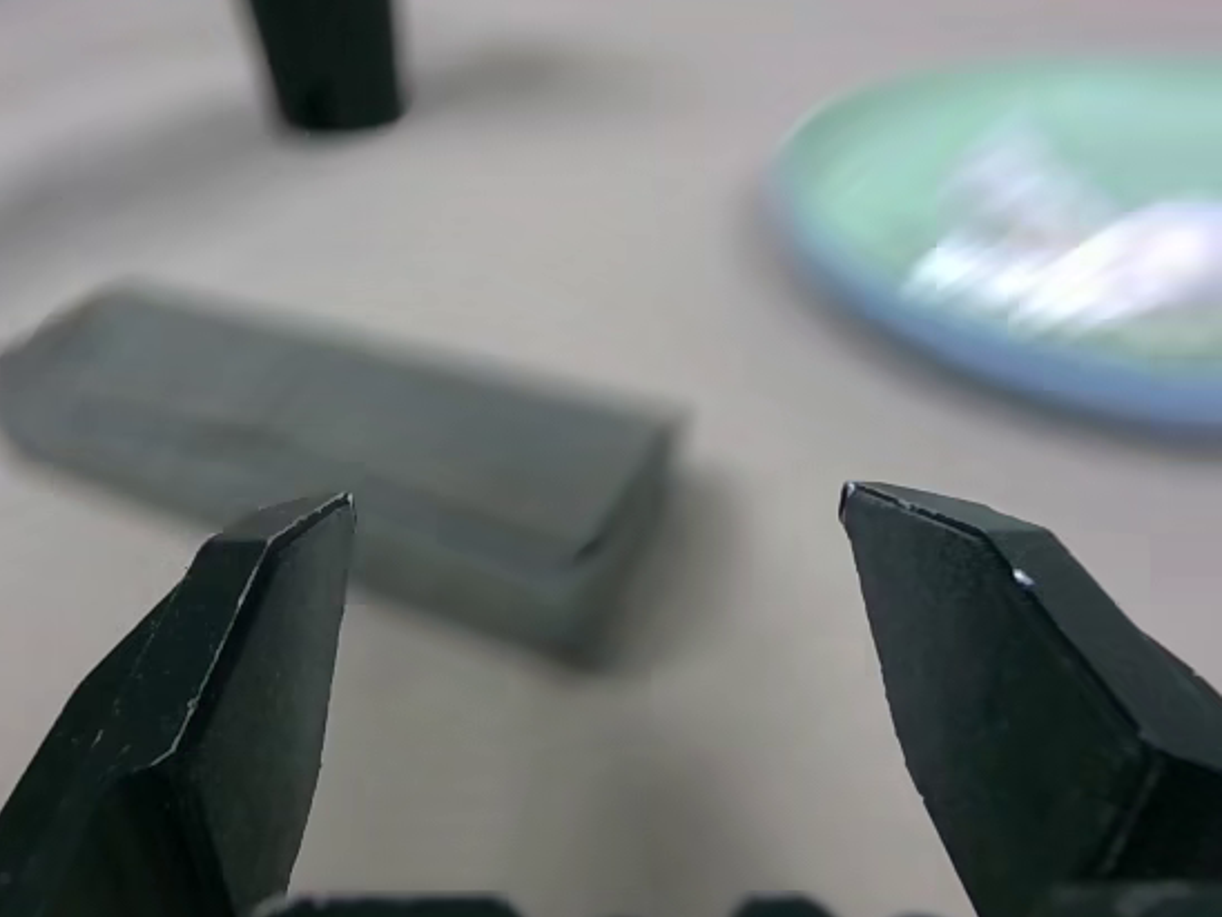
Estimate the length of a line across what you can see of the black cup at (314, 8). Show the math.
Real size ≈ 5.4 cm
Edges: (253, 13), (390, 2)
Size in pixels = √((390 - 253)² + (13 - 2)²) = 137 px
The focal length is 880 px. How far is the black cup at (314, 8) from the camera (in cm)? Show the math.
Distance = focal length · real size / size in pixels = 880 · 5.4 / 137 = 34.7 cm
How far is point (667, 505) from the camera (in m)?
0.189
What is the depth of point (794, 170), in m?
0.245
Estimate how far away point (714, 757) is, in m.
0.144
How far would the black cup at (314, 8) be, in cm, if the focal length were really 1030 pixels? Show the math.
Distance = focal length · real size / size in pixels = 1030 · 5.4 / 137 = 40.6 cm
